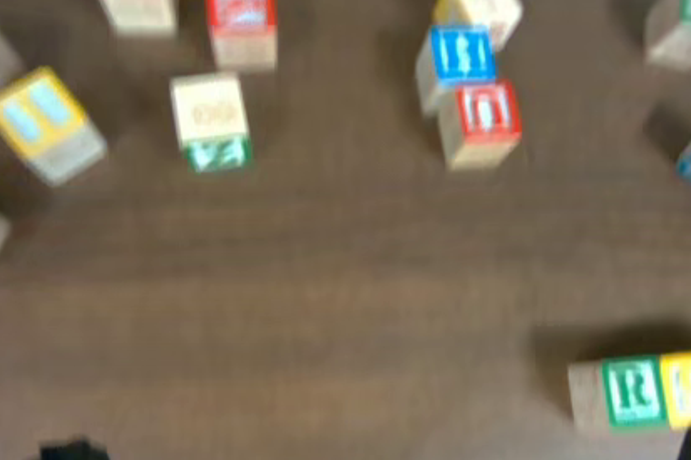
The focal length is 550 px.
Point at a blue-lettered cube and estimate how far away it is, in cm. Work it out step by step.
Pixel: (454, 64)
Opposite edges: (417, 70), (496, 70)
Span in the image = 496 - 417 = 79 px
Real span ≈ 4.0 cm
Depth = focal length × real span / span in the image = 550 × 4.0 / 79 = 27.8 cm
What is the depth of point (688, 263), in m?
0.301
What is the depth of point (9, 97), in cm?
22.8
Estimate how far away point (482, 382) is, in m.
0.268
